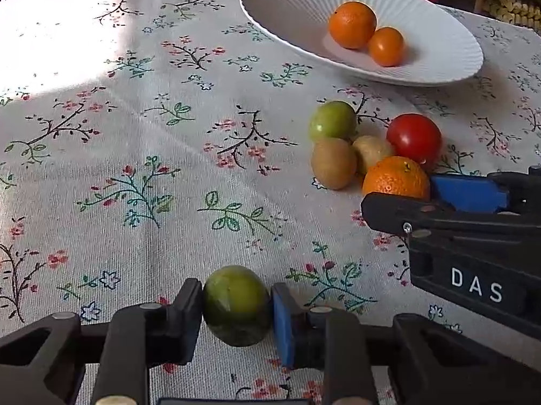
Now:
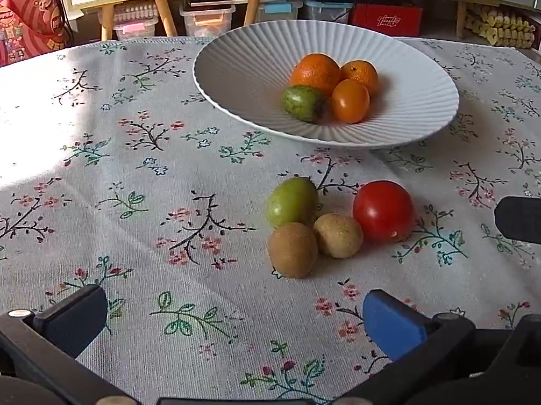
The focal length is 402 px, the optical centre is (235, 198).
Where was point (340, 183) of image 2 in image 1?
[373, 115]
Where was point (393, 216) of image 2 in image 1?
[424, 146]
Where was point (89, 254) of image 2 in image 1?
[136, 153]
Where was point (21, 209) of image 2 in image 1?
[64, 113]
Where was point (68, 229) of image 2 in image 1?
[113, 131]
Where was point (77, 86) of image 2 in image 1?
[117, 10]
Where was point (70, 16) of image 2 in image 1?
out of view
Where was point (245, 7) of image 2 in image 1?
out of view
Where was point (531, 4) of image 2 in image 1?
out of view
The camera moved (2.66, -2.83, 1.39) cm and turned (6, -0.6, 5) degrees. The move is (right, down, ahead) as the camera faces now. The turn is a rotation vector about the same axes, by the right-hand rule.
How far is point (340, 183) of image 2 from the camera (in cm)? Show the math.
Match in image 1: (373, 115)
Lens distortion: too large to triangulate
Estimated depth: about 25.5 cm
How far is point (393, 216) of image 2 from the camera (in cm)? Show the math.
Match in image 1: (424, 146)
Lens distortion: too large to triangulate
Estimated depth: about 20.5 cm
